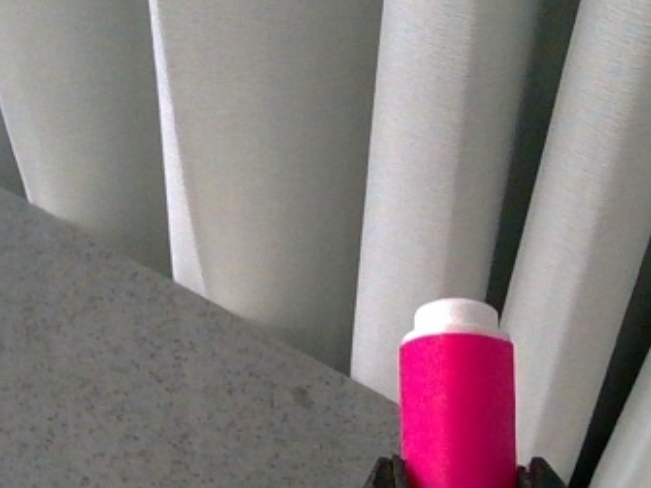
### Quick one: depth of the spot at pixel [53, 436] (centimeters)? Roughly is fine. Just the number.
36

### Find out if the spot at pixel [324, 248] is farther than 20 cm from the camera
yes

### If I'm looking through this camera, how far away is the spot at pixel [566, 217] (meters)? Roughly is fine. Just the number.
0.26

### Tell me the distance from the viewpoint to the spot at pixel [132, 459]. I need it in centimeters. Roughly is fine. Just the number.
35

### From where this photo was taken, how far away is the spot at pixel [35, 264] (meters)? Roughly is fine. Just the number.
0.47

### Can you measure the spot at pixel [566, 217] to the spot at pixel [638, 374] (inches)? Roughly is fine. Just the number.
3

